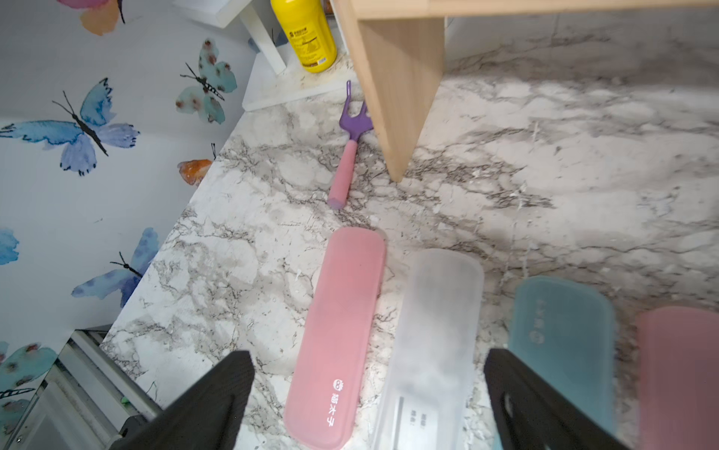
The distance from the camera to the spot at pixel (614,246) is 25.1 centimeters.
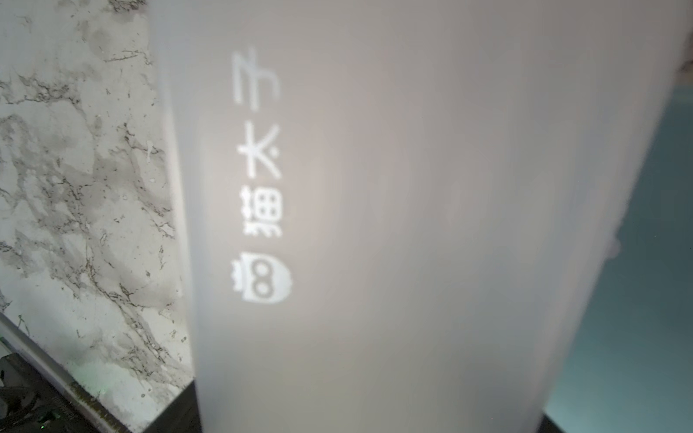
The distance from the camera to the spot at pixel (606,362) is 12.1 centimeters.
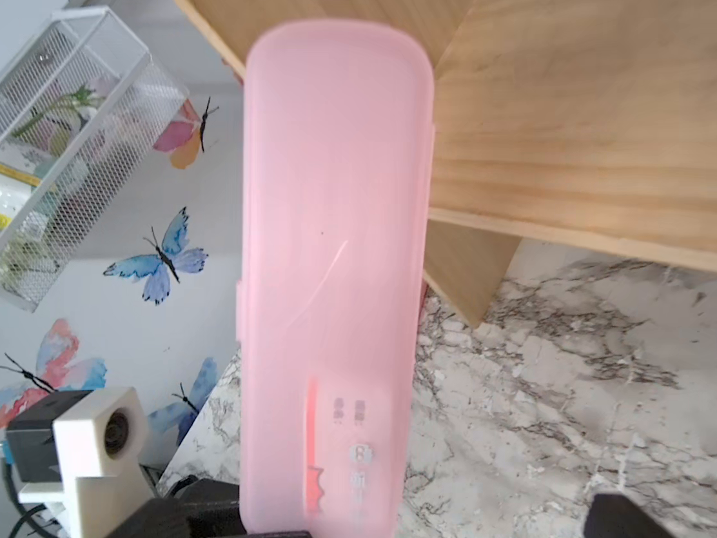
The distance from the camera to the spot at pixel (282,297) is 17.2 centimeters.
